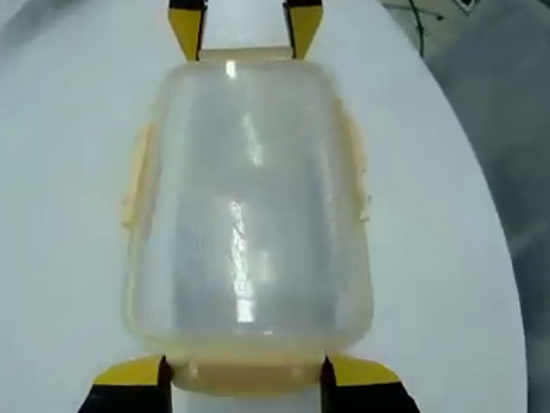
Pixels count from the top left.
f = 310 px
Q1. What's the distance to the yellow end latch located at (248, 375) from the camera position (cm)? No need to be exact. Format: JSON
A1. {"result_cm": 10}

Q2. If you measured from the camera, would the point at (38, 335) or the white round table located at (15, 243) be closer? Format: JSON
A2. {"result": "point at (38, 335)"}

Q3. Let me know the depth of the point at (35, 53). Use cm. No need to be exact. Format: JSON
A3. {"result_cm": 35}

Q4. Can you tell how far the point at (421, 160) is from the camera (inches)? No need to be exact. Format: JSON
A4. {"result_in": 11}

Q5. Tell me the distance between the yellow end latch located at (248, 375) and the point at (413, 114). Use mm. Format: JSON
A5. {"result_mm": 295}

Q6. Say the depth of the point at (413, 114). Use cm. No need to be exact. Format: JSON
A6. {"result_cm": 29}

